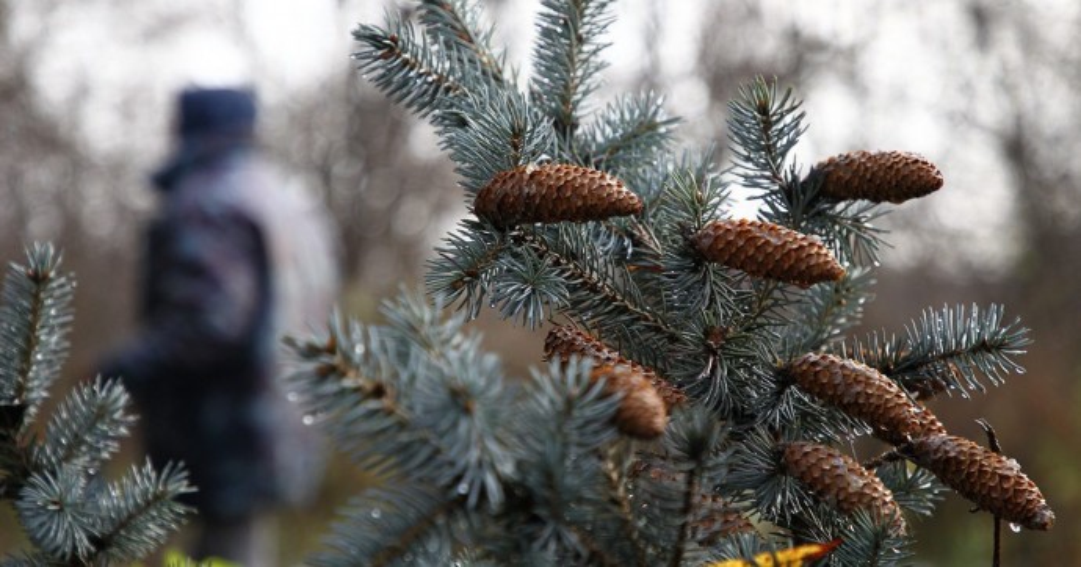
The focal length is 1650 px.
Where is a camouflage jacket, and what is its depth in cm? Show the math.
Pixel: (226, 329)
Endpoints: (220, 514), (232, 148)
Apparent size = √((232 − 220)² + (514 − 148)²) = 366 px
Actual size ≈ 75.5 cm
Depth = focal length × actual size ÷ apparent size = 1650 × 75.5 ÷ 366 = 340.4 cm
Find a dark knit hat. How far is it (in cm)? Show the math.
Pixel: (207, 129)
Endpoints: (152, 182), (249, 90)
Apparent size = √((249 − 152)² + (182 − 90)²) = 134 px
Actual size ≈ 29.4 cm
Depth = focal length × actual size ÷ apparent size = 1650 × 29.4 ÷ 134 = 362.0 cm
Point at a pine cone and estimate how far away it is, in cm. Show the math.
Pixel: (553, 196)
Endpoints: (473, 201), (641, 199)
Apparent size = √((641 − 473)² + (201 − 199)²) = 168 px
Actual size ≈ 9.5 cm
Depth = focal length × actual size ÷ apparent size = 1650 × 9.5 ÷ 168 = 93.3 cm
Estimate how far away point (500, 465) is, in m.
0.798
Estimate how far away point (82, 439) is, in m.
1.038
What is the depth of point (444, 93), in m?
1.087
